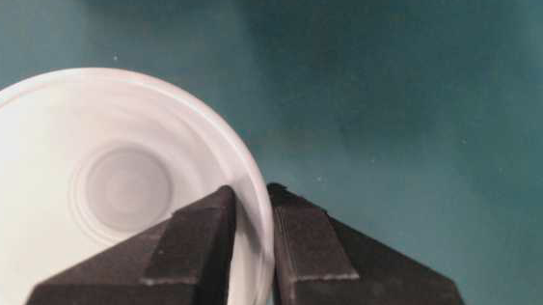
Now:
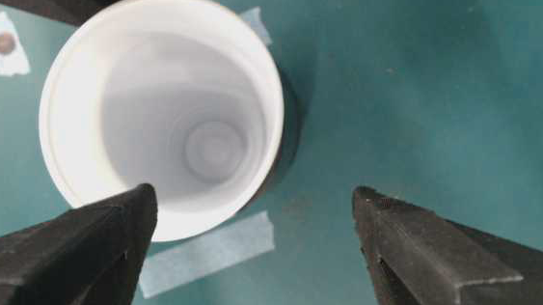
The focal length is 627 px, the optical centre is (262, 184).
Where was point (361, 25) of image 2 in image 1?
out of view
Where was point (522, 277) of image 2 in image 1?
on the gripper
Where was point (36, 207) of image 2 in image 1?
out of view
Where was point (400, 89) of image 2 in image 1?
out of view
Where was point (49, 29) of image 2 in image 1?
out of view
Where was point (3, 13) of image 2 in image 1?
out of view
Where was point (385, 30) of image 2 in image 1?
out of view
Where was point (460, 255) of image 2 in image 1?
on the gripper
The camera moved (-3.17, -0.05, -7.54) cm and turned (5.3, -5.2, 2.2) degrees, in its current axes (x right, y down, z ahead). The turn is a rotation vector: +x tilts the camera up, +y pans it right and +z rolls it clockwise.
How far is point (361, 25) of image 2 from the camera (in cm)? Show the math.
Match in image 1: out of view, so can't triangulate
Depth by eye: about 27.5 cm
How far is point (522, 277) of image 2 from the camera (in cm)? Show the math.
Match in image 1: it moves with the camera, so can't triangulate
Depth by eye: about 9.1 cm
